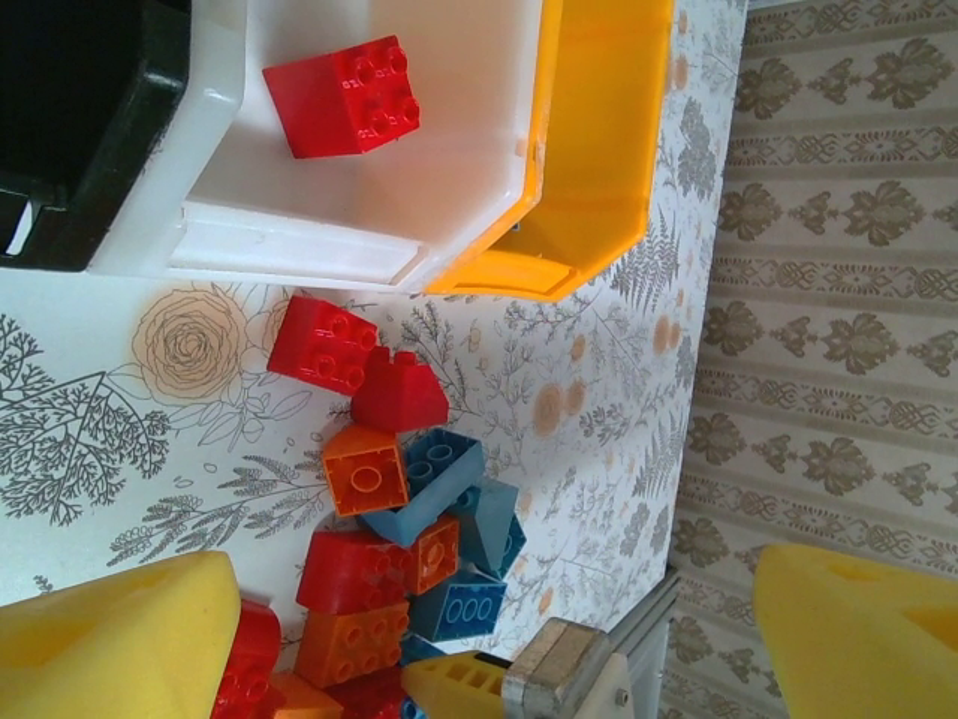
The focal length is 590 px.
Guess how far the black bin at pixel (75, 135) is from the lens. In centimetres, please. It's about 12.1 cm away.
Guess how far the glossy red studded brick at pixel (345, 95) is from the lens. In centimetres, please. It's about 18.8 cm away.
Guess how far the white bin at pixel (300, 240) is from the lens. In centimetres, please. It's about 18.2 cm away.
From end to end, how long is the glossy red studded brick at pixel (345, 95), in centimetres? Around 4.9 cm, longest side.
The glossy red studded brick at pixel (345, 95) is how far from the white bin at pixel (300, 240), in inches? That's roughly 2.0 in.
